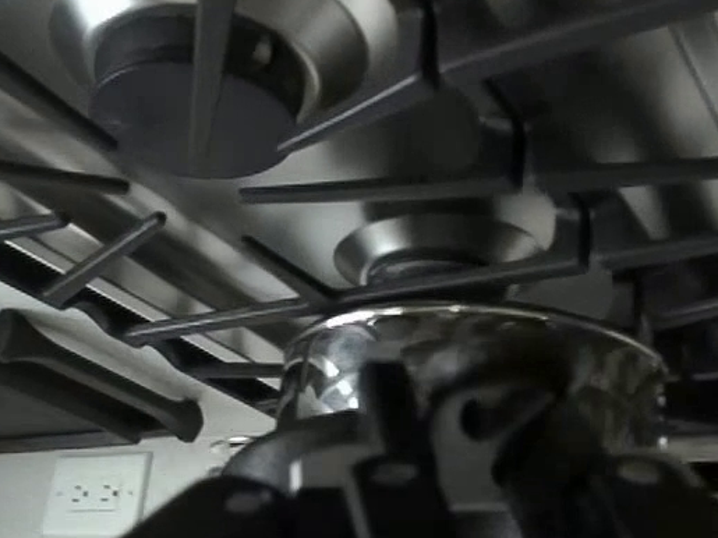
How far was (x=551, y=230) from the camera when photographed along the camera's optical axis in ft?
1.473

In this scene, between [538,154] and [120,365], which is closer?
[538,154]

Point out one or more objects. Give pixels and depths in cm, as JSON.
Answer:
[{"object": "burners", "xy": [144, 106], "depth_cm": 39.2}]

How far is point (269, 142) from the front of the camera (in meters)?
0.388

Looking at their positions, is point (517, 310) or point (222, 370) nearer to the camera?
point (517, 310)

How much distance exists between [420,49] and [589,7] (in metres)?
0.051

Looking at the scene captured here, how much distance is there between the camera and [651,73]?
368mm

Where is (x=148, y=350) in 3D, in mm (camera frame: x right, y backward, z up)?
(-127, -606, -49)

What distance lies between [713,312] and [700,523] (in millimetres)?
400

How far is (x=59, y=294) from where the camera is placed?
0.483 m

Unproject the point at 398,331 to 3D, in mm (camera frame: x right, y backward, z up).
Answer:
(18, -486, -30)

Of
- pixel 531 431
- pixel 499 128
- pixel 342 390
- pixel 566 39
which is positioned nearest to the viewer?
pixel 531 431

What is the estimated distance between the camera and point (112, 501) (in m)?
0.851

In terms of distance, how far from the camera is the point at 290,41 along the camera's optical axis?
0.393 m

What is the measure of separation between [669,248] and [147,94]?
0.225 metres

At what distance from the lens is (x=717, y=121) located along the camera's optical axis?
0.390 meters

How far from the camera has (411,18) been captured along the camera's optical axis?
321mm

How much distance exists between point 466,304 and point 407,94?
0.172 meters
